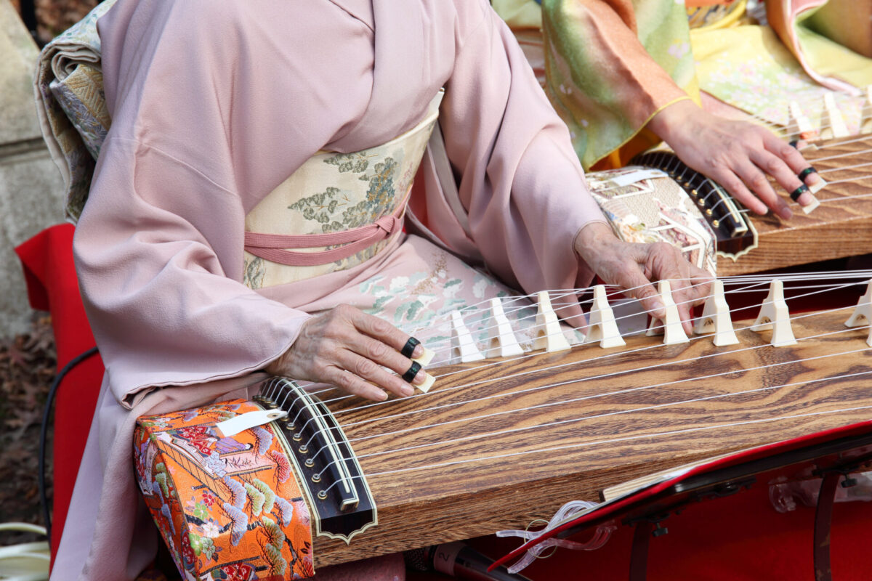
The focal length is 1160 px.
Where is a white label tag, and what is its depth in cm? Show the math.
Location: (248, 420)
Edges: (218, 429), (287, 412)
Size in pixels = √((287 − 218)² + (429 − 412)²) = 71 px
Real size ≈ 6.9 cm
Depth = focal length × real size ÷ size in pixels = 1160 × 6.9 ÷ 71 = 112.7 cm
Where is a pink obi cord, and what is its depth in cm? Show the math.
Location: (332, 239)
Edges: (248, 251), (402, 226)
Size in pixels = √((402 − 248)² + (251 − 226)²) = 156 px
Real size ≈ 18.9 cm
Depth = focal length × real size ÷ size in pixels = 1160 × 18.9 ÷ 156 = 140.5 cm
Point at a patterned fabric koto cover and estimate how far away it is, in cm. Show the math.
Location: (653, 212)
Edges: (588, 173), (716, 252)
Size in pixels = √((716 − 588)² + (252 − 173)²) = 150 px
Real size ≈ 20.4 cm
Depth = focal length × real size ÷ size in pixels = 1160 × 20.4 ÷ 150 = 157.8 cm
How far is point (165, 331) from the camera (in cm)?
123.2
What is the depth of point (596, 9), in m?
1.750
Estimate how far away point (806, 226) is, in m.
1.605
